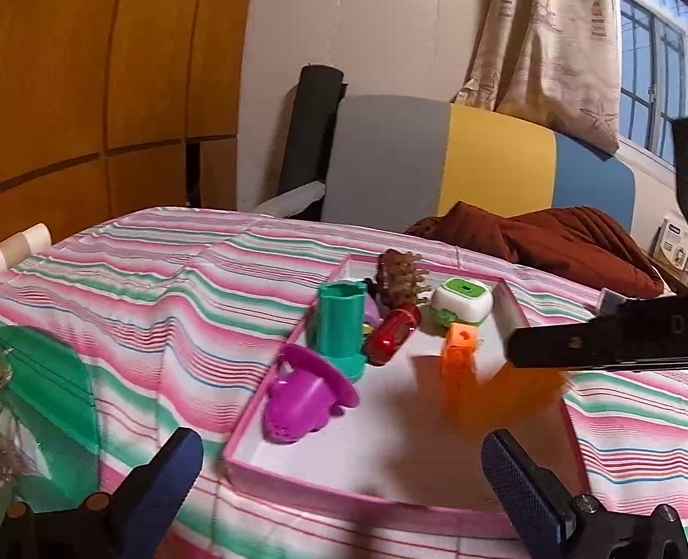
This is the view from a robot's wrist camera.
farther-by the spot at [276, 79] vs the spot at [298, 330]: 103.3 cm.
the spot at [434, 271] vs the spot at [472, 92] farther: The spot at [472, 92].
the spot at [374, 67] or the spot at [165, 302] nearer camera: The spot at [165, 302].
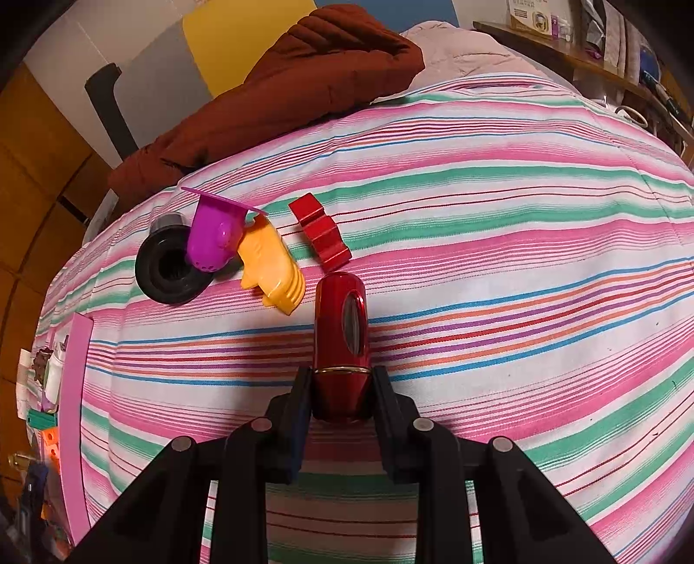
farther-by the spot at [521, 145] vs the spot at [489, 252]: 2.4 cm.
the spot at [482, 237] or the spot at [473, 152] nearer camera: The spot at [482, 237].
